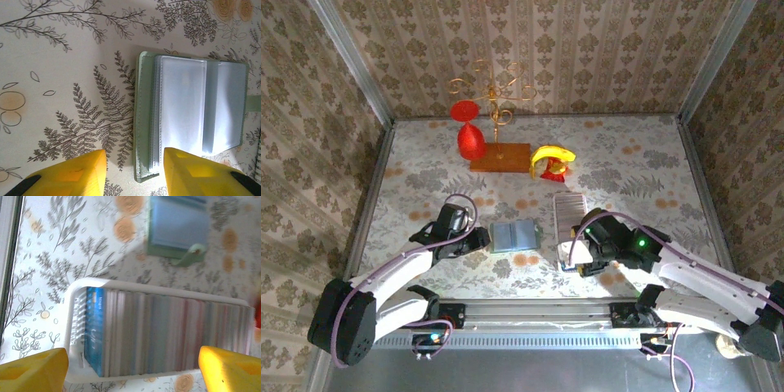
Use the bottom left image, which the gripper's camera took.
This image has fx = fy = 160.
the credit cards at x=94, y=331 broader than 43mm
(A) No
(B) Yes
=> (B)
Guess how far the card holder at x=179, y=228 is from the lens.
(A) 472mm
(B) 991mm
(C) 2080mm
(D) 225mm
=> (D)
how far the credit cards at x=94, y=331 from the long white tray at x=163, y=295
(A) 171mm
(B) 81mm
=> (B)
